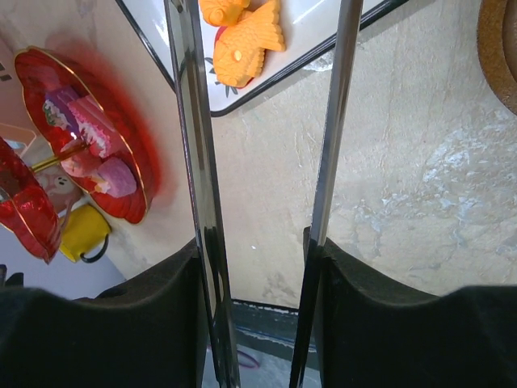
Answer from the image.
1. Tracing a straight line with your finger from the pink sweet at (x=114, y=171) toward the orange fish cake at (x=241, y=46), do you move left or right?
Right.
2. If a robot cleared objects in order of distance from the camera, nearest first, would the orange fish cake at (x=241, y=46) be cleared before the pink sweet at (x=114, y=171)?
Yes.
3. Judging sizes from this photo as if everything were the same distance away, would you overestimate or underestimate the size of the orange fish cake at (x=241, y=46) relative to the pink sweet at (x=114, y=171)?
Overestimate.
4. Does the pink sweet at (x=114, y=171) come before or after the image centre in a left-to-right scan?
Before.
